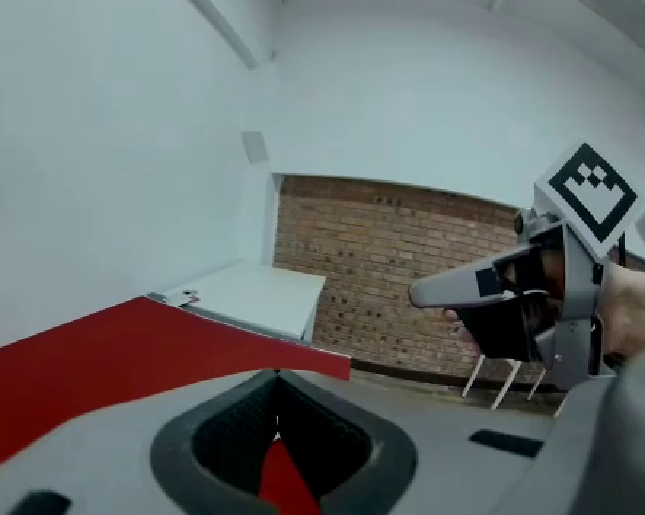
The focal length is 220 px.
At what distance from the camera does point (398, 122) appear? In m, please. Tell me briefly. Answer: 1.38 m or so.
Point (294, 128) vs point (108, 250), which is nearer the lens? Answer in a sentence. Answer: Point (108, 250) is nearer.
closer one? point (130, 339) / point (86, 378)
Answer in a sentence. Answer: Point (86, 378) is closer.
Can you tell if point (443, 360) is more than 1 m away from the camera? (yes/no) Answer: Yes.
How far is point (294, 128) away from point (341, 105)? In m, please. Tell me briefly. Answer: About 0.37 m.
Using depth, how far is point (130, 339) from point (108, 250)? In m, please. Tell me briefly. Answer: Around 0.33 m.
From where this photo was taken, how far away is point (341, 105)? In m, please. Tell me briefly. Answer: Looks like 1.40 m.
